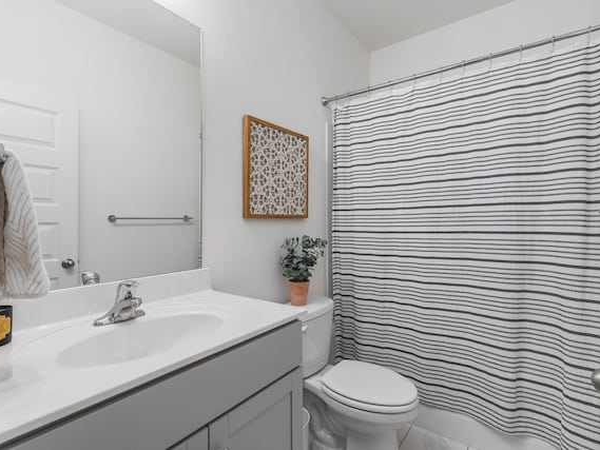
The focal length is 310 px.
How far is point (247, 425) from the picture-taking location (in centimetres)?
82

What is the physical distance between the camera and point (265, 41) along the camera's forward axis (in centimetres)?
155

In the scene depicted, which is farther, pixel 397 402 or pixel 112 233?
pixel 397 402

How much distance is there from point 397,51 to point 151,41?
1840 mm

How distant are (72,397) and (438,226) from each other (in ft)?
5.07

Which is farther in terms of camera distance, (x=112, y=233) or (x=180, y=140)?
(x=180, y=140)

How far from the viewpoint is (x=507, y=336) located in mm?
1387

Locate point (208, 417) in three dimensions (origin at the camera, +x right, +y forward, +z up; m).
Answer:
(-0.21, 0.71, -0.44)

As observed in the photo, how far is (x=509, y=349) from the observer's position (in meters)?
1.38

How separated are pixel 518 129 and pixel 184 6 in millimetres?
1491

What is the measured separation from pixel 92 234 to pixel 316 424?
1.31 m

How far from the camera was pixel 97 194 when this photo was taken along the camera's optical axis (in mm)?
995

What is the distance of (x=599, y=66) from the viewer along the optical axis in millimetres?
1181

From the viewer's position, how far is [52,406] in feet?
1.64

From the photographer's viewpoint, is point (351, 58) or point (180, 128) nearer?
point (180, 128)

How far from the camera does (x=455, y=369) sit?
5.07 feet

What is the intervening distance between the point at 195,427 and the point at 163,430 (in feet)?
0.26

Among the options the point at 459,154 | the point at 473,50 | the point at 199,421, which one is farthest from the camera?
the point at 473,50

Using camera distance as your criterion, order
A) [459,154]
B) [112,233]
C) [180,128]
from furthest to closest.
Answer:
[459,154], [180,128], [112,233]

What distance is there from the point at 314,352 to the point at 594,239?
1253 millimetres

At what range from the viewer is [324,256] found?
2012mm

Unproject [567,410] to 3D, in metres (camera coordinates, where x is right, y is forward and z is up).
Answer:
(1.08, 1.23, -0.75)

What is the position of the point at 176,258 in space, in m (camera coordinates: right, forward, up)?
(-0.47, 1.19, -0.13)
